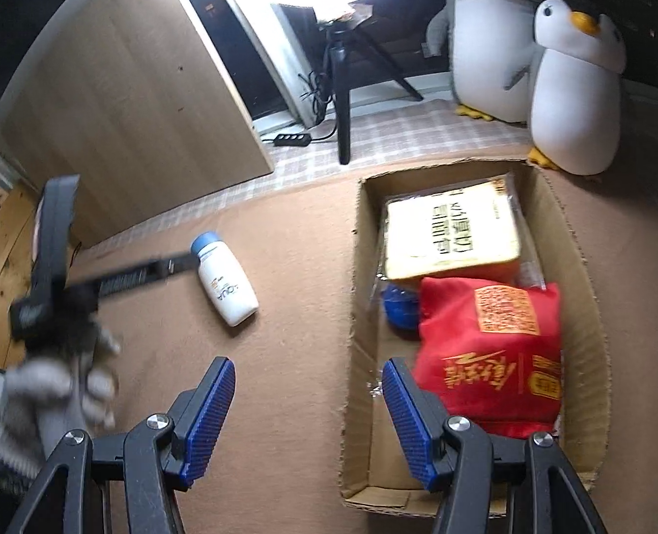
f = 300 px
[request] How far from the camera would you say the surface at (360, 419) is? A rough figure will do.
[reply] 7 in, roughly.
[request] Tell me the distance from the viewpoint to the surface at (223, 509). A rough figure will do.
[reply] The surface at (223, 509) sits about 8 in away.
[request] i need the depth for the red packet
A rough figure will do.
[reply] Roughly 5 in.
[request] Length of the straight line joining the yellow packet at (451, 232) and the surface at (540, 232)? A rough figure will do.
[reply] I get 4 in.
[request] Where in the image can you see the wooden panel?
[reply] (129, 107)
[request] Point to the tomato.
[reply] I can't tell, because I don't see any tomato.
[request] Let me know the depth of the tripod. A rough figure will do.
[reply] Around 13 in.
